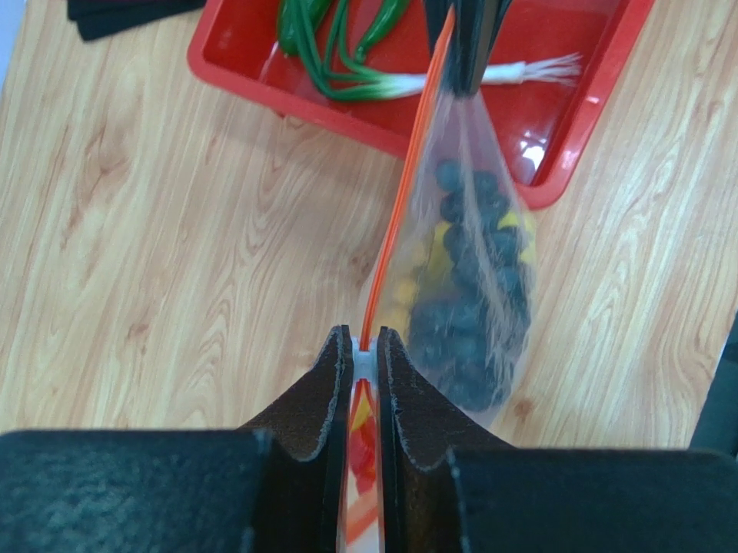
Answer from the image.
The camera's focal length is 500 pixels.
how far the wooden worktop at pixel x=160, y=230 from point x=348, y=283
about 19.0 cm
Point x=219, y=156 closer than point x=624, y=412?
no
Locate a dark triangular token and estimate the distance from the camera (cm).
I don't see a dark triangular token.
